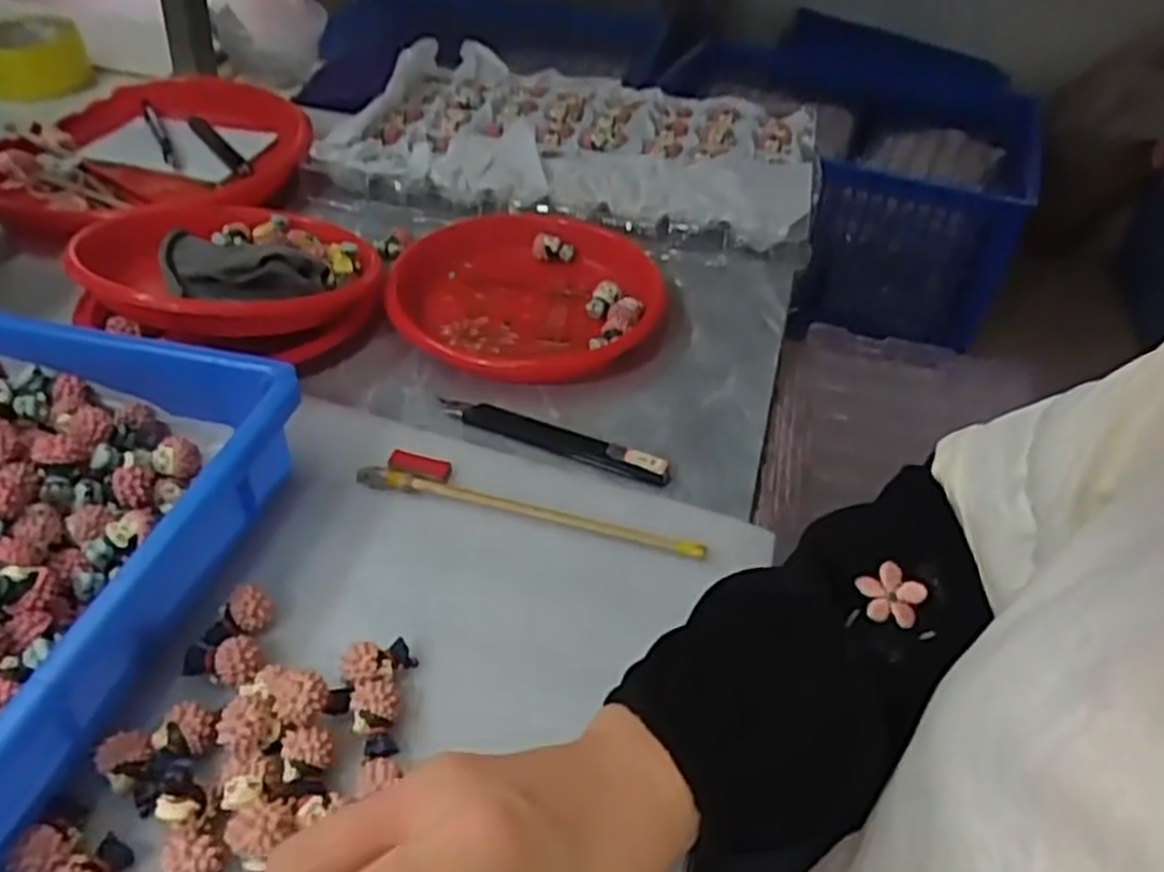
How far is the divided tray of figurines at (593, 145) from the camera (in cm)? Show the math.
Opposite edges: (316, 141), (808, 215)
Physical span across the line of sight ≈ 43.0 cm
Span in pixels = √((808 - 316)² + (215 - 141)²) = 498 px
Focal length ≈ 840 px
Depth = focal length · physical span / span in pixels = 840 · 43.0 / 498 = 72.5 cm
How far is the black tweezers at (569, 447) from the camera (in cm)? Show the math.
Opposite edges: (440, 402), (670, 474)
Physical span across the line of sight ≈ 13.4 cm
Span in pixels = √((670 - 440)² + (474 - 402)²) = 241 px
Depth = focal length · physical span / span in pixels = 840 · 13.4 / 241 = 46.7 cm
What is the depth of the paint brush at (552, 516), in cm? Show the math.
Opposite edges: (357, 472), (708, 551)
Physical span across the line of sight ≈ 18.2 cm
Span in pixels = √((708 - 357)² + (551 - 472)²) = 360 px
Depth = focal length · physical span / span in pixels = 840 · 18.2 / 360 = 42.5 cm
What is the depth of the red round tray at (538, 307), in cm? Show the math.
Opposite edges: (384, 298), (667, 298)
Physical span across the line of sight ≈ 19.0 cm
Span in pixels = 667 - 384 = 283 px
Depth = focal length · physical span / span in pixels = 840 · 19.0 / 283 = 56.4 cm
